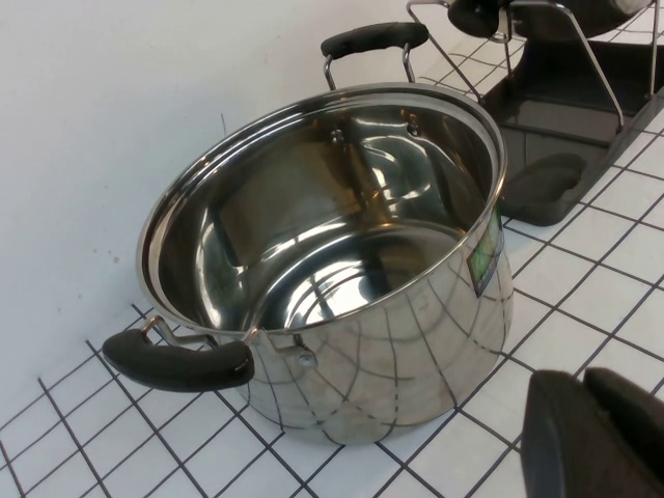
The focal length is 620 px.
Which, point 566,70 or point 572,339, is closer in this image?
point 572,339

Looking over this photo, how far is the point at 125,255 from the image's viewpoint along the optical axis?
0.575m

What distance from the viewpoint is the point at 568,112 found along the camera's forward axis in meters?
0.585

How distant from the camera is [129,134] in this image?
53.6 centimetres

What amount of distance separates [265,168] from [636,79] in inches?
13.74

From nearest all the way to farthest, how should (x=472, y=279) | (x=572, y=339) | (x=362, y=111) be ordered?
(x=472, y=279) < (x=572, y=339) < (x=362, y=111)

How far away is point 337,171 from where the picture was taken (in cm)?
50.4

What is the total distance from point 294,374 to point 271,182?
0.673 ft

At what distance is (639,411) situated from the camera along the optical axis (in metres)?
0.094

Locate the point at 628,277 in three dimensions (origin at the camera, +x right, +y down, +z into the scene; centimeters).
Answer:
(20.2, 1.3, 42.7)

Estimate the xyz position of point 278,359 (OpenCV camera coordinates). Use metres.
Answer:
(-0.026, 0.052, 0.321)

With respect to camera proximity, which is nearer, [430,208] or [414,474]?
[414,474]

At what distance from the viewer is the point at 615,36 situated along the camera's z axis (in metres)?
0.652

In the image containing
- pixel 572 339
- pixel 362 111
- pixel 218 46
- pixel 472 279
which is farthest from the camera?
pixel 218 46

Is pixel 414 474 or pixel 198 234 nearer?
pixel 414 474

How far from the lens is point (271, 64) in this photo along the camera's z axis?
1.965ft

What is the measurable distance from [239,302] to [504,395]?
211 millimetres

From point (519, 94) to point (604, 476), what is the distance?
0.607m

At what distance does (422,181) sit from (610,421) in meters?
0.398

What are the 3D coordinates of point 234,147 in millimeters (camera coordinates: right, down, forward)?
(-71, -83, 475)

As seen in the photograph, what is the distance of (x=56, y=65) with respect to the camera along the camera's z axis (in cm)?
48.0

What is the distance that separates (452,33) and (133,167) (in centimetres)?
41.0

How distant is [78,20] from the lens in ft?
1.569
